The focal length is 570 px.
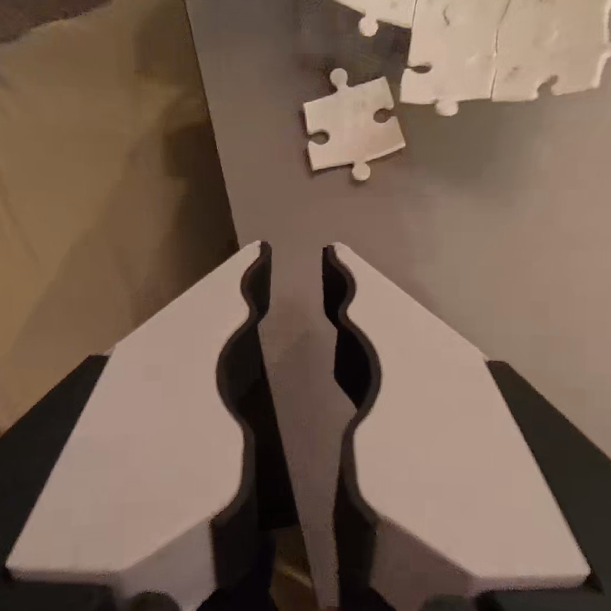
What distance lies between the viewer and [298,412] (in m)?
0.169

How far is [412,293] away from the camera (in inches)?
6.80

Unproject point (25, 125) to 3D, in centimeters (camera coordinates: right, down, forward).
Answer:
(-11.5, -7.4, 23.3)

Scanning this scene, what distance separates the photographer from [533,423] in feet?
0.274

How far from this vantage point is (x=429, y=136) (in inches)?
7.17

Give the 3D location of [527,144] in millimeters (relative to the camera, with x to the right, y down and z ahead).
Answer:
(69, -50, 179)

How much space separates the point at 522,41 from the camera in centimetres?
15.3

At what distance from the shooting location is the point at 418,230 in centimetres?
17.6

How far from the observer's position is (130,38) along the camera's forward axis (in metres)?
0.254

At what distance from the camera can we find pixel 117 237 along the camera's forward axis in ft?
0.778

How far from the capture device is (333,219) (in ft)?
0.589
